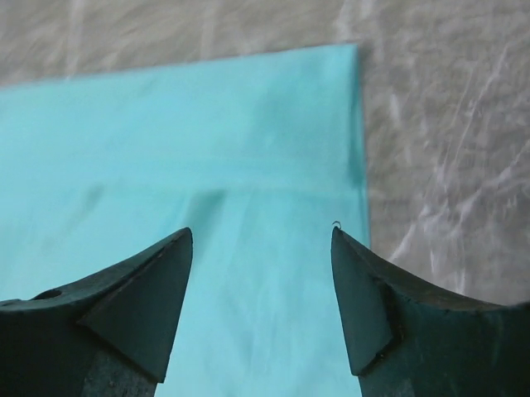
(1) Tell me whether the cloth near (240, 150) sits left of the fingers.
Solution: Yes
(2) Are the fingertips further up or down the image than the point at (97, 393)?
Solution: Up
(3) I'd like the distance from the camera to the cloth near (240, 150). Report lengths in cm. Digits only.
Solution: 24.4
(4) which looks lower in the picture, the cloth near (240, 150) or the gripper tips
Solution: The gripper tips
